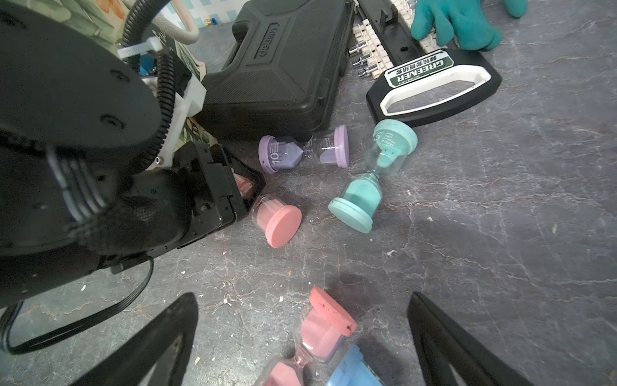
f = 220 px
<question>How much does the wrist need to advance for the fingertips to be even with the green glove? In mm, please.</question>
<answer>260 millimeters</answer>
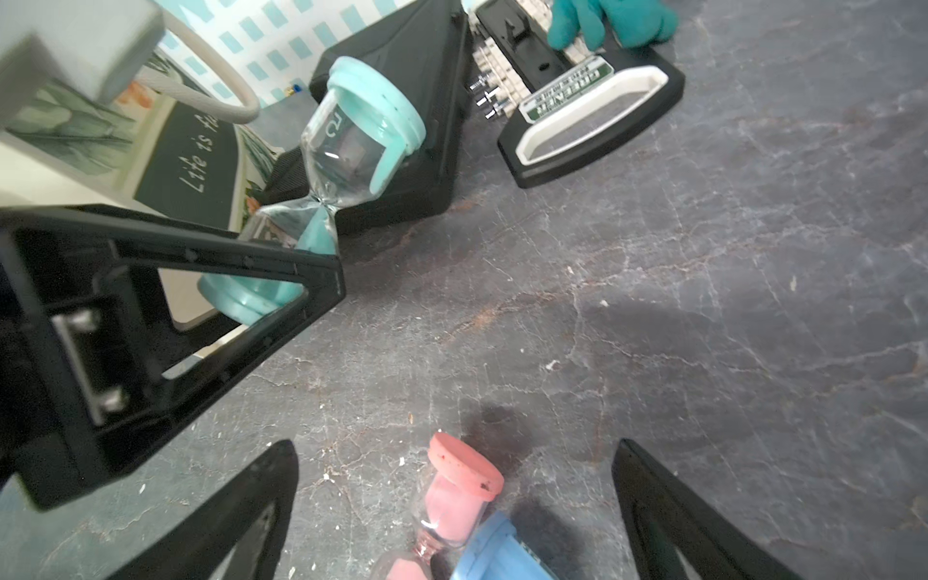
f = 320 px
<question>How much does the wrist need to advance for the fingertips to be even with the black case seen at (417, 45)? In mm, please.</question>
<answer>299 millimeters</answer>
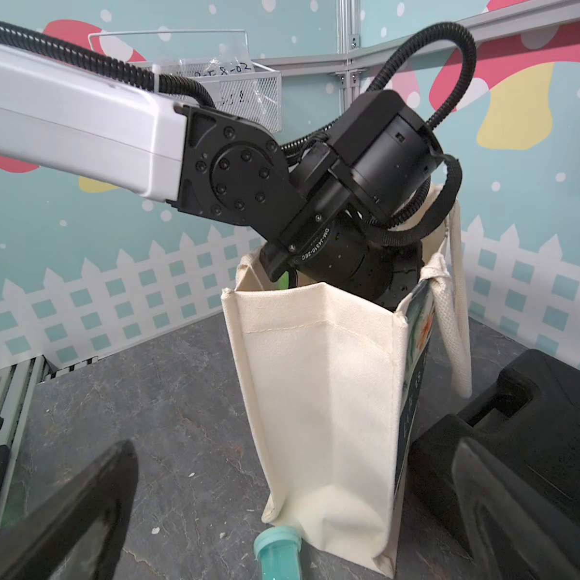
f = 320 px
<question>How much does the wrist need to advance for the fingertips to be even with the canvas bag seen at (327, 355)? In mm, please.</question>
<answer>123 millimeters</answer>
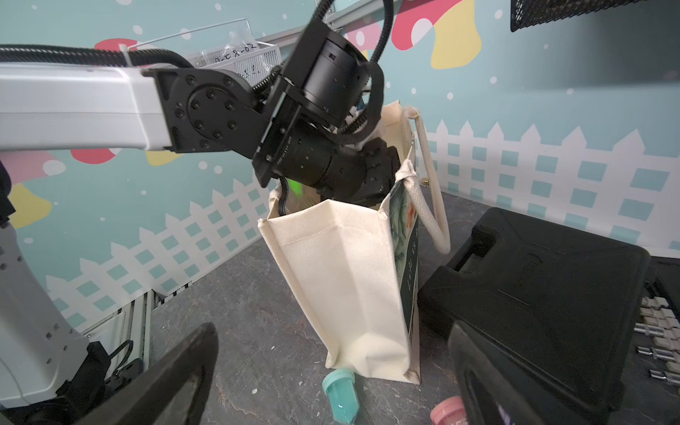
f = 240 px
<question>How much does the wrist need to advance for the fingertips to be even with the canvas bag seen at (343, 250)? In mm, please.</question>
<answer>134 millimeters</answer>
